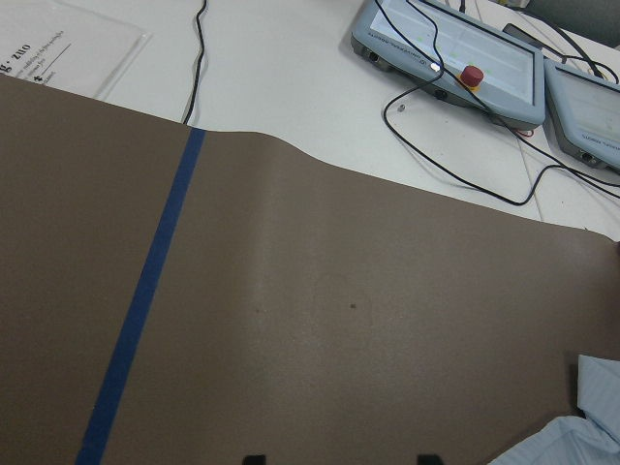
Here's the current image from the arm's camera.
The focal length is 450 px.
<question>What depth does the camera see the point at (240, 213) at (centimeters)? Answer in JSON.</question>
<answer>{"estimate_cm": 29.2}</answer>
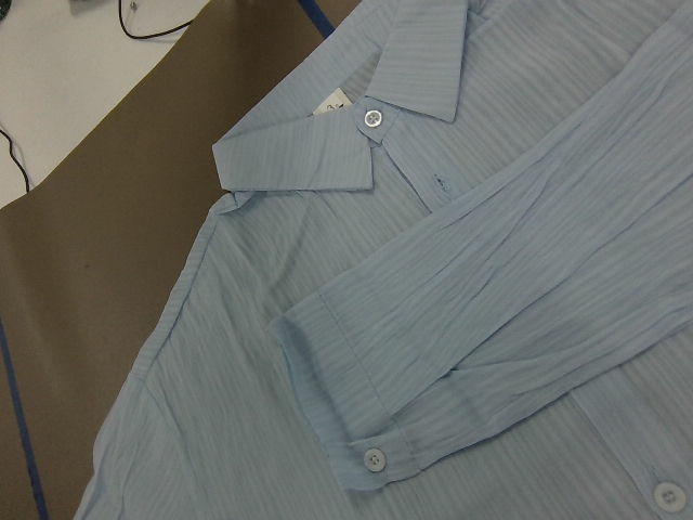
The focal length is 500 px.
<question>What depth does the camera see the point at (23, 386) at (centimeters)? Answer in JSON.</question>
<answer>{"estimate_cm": 43.4}</answer>
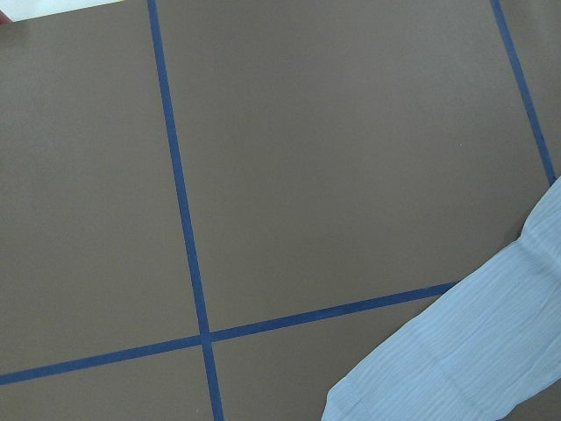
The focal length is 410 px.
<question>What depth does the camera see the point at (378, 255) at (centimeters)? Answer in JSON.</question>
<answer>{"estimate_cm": 43.3}</answer>
